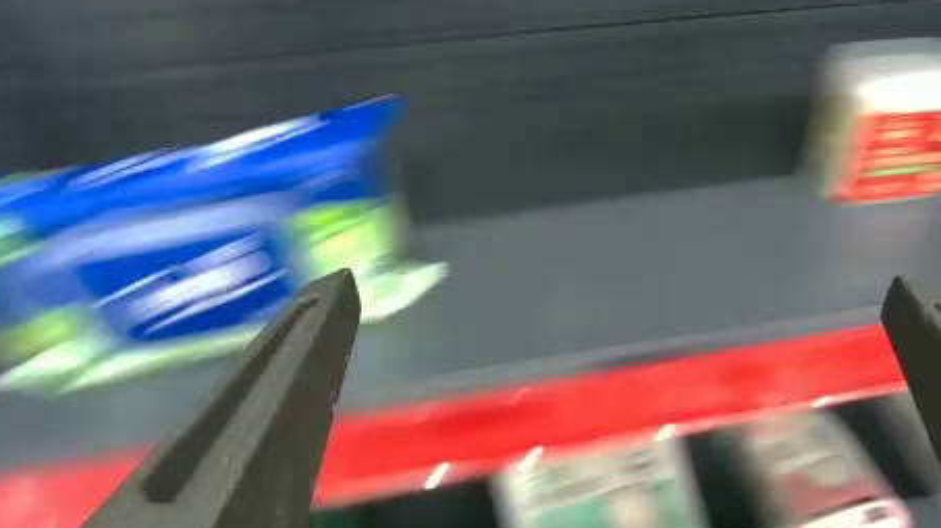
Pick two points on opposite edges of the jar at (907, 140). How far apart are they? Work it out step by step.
True span ≈ 9.6 cm
Opposite edges: (907, 40), (907, 200)
Span in pixels = 200 − 40 = 160 px
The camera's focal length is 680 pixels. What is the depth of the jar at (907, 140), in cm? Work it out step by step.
Distance from the camera = focal length × true span ÷ span in pixels = 680 × 9.6 ÷ 160 = 40.8 cm
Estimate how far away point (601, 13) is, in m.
0.54
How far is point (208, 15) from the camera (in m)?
0.49
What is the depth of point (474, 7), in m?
0.52
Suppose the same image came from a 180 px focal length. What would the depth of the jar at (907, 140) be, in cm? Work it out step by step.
Distance from the camera = focal length × true span ÷ span in pixels = 180 × 9.6 ÷ 160 = 10.8 cm
